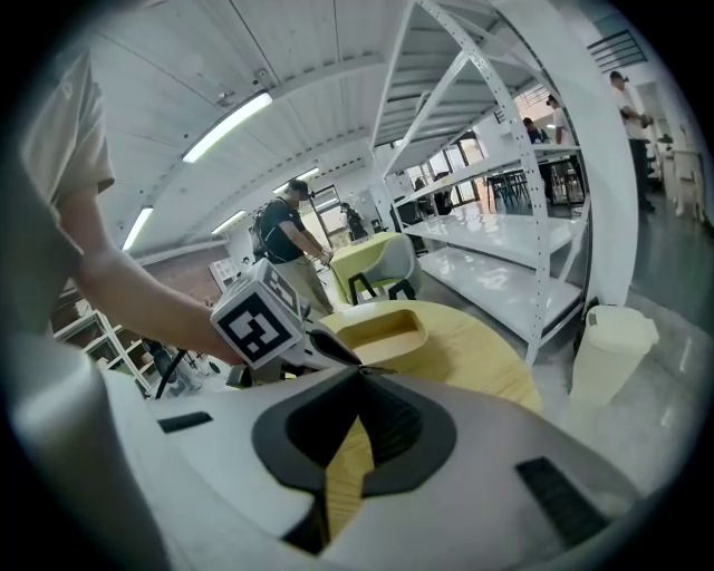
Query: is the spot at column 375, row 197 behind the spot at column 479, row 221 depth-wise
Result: Yes.
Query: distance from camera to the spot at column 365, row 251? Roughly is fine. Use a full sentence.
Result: The spot at column 365, row 251 appears at a camera distance of 1.2 m.
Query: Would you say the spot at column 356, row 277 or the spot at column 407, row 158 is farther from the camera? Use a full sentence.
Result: Seen from the camera, of the spot at column 356, row 277 and the spot at column 407, row 158 the further one is the spot at column 407, row 158.
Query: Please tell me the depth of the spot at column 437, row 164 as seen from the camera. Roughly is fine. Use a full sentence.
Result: The estimated depth of the spot at column 437, row 164 from the camera is 4.9 m.
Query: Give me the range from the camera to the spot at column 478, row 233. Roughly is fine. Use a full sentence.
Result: Relative to the camera, the spot at column 478, row 233 sits at a depth of 1.0 m.
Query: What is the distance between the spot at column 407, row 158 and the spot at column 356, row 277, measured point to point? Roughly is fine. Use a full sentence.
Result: distance from the spot at column 407, row 158 to the spot at column 356, row 277 is roughly 1.4 m
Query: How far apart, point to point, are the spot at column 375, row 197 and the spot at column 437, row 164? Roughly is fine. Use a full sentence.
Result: The actual distance between the spot at column 375, row 197 and the spot at column 437, row 164 is close to 2.9 m.
